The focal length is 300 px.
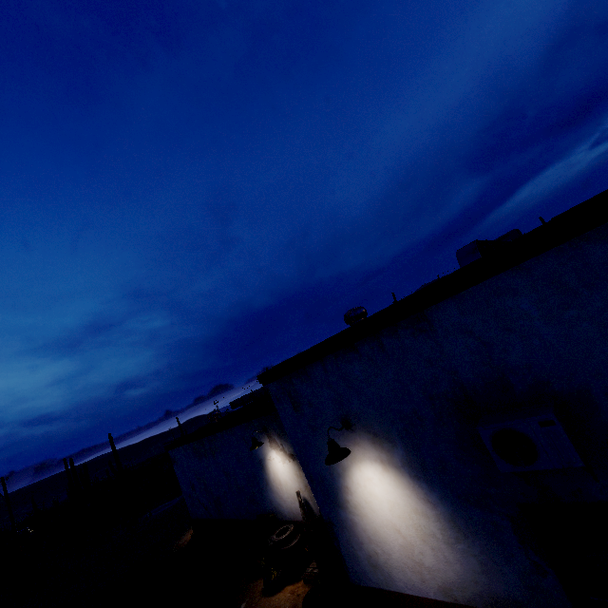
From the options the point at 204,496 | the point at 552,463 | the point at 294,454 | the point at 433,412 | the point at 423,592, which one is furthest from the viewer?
the point at 204,496

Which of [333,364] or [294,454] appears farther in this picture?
[294,454]

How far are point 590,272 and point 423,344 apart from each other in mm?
1893

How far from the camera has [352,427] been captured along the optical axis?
17.0ft

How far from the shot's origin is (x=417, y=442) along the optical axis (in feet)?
14.6

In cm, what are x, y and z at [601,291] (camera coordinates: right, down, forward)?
(292, -13, 298)

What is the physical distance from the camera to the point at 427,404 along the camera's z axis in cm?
428

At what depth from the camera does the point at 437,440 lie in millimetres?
4270

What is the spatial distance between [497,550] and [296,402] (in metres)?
3.58

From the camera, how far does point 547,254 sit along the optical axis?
3201 mm

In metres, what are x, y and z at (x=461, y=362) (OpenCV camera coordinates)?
(2.02, 0.75, 3.91)

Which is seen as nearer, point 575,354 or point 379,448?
point 575,354

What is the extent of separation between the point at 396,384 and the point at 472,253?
3136 mm

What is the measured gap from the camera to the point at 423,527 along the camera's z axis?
462 cm

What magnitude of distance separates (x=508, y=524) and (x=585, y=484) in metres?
1.10

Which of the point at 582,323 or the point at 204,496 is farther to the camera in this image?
the point at 204,496

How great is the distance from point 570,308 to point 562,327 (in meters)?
0.21

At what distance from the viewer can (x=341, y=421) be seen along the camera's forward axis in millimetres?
5332

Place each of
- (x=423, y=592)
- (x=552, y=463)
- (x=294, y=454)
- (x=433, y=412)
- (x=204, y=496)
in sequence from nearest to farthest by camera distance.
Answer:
1. (x=552, y=463)
2. (x=433, y=412)
3. (x=423, y=592)
4. (x=294, y=454)
5. (x=204, y=496)

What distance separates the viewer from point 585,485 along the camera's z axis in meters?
3.29

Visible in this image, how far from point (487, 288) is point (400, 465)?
9.83ft

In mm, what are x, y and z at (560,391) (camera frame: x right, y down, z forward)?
(2785, 956, 3307)

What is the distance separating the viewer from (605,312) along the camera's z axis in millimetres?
2984
